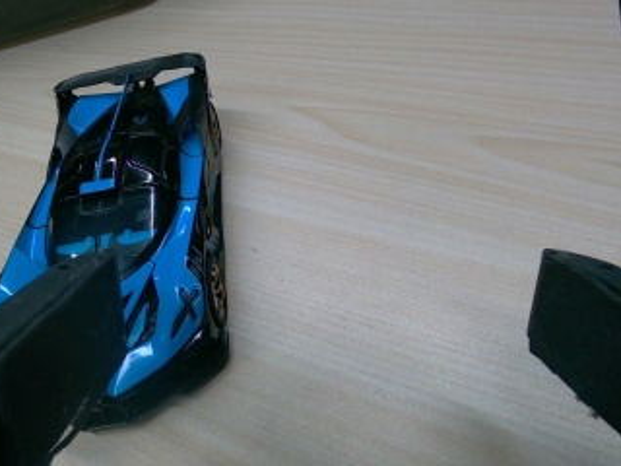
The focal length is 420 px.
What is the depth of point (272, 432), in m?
0.112
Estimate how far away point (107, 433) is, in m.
0.117
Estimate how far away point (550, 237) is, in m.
0.141
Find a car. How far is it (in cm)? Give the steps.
Position in the image: (127, 204)
Edges: (14, 245), (221, 239)
Span in the image = sqrt((221 - 14)^2 + (245 - 239)^2) = 207 px
Real span ≈ 6.5 cm
Depth = focal length * real span / span in the image = 420 * 6.5 / 207 = 13.2 cm
